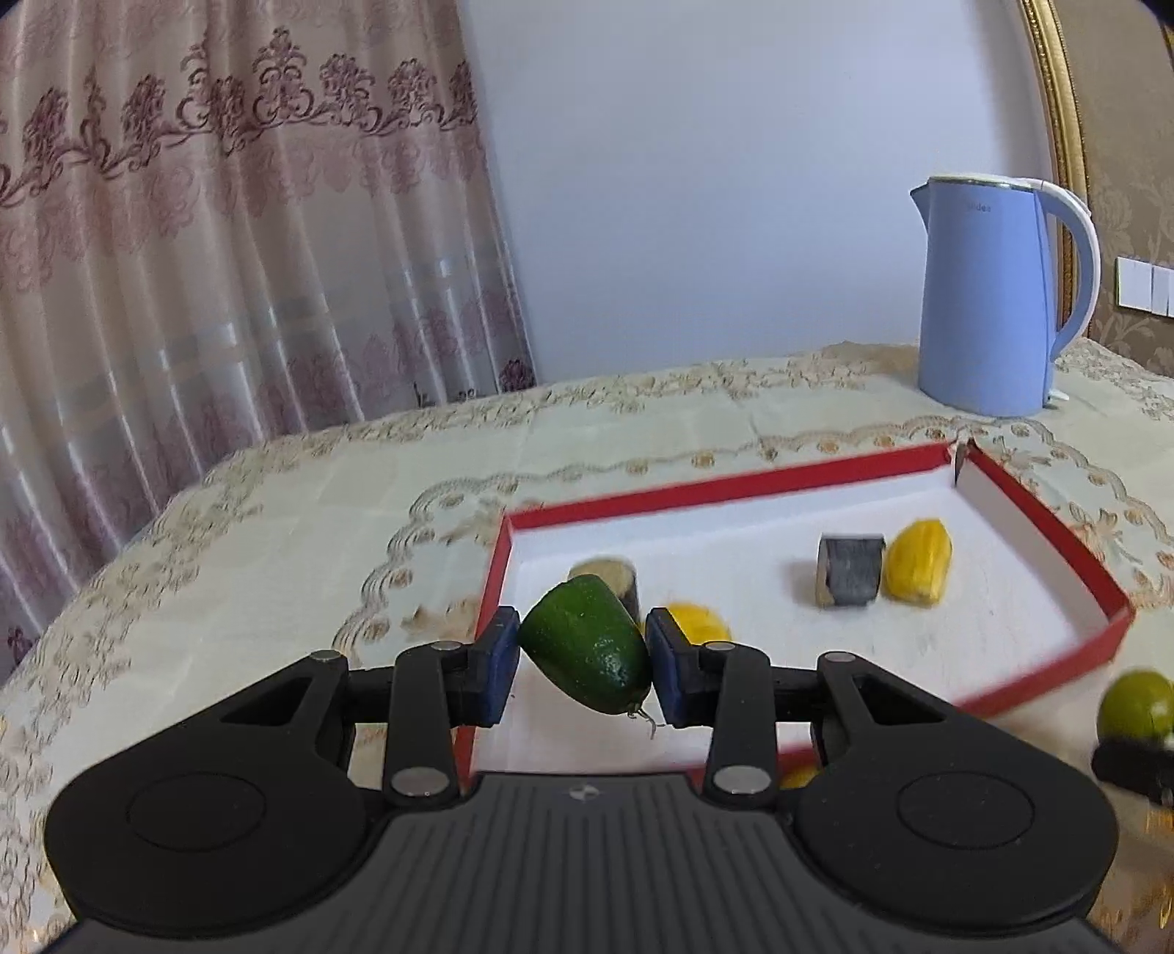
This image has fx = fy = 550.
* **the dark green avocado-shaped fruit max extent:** 0.038 m.
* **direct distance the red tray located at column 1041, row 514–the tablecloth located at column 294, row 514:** 0.595 m.
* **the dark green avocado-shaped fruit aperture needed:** 0.026 m.
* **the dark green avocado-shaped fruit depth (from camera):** 0.129 m.
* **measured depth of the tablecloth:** 0.475 m.
